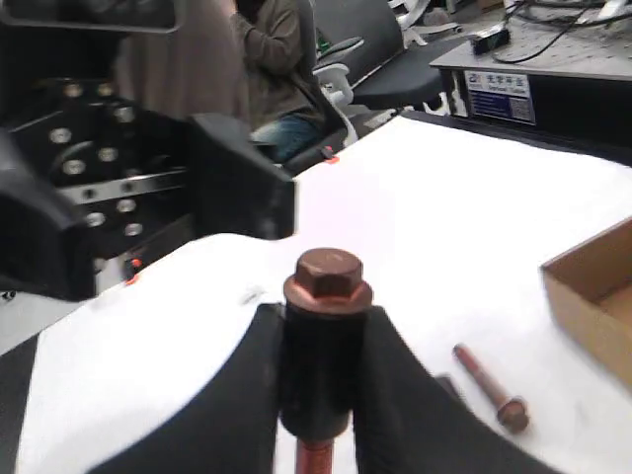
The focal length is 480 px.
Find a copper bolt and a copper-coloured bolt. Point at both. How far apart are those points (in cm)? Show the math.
Copper bolt: pixel (512, 415), depth ≈ 28.7 cm
Copper-coloured bolt: pixel (328, 285), depth ≈ 10.1 cm
Gap across the image ≈ 15.1 cm
Depth gap = 28.7 - 10.1 = 18.6 cm
Total distance = √(gap across the image² + depth gap²) = √(15.1² + 18.6²) = 24.0 cm
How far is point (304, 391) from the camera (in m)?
0.104
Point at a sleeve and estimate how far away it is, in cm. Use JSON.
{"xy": [279, 56], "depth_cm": 153.0}
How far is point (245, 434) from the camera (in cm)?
6.8
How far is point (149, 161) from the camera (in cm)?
20.3
